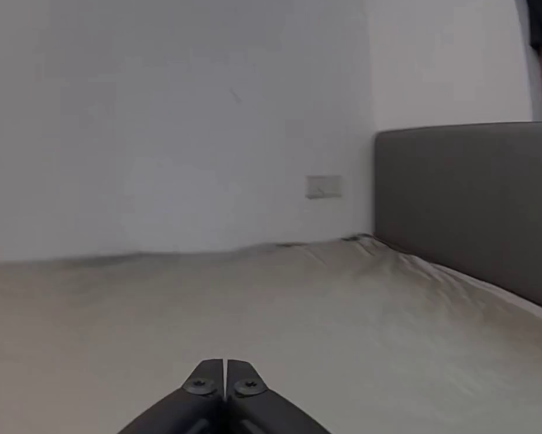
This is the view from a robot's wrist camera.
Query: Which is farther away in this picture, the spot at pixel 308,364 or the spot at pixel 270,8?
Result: spot at pixel 270,8
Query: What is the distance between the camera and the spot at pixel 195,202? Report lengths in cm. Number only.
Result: 133.5
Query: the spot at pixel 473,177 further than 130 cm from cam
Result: No.
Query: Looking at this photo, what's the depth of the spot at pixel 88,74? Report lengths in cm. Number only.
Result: 111.8
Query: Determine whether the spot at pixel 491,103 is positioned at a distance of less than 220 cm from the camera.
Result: Yes.
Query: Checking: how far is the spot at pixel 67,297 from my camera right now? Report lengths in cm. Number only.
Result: 86.2
